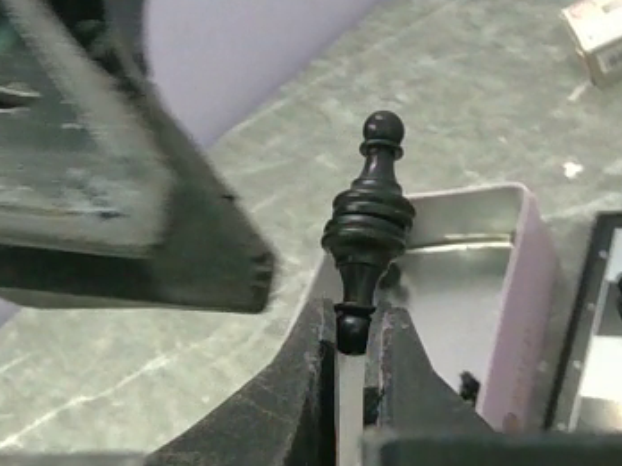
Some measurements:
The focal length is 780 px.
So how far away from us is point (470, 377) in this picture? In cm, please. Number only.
36.5
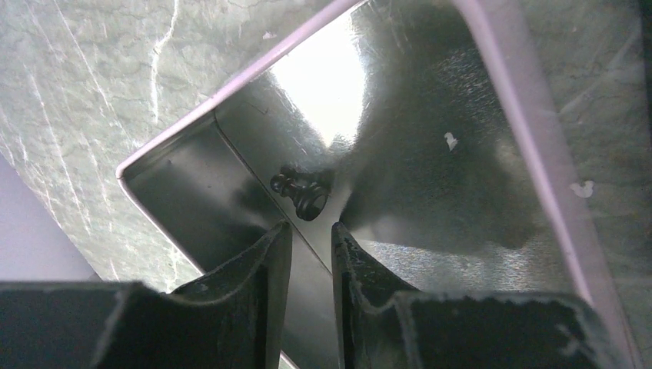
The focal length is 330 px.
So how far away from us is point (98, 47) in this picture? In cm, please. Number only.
15.0
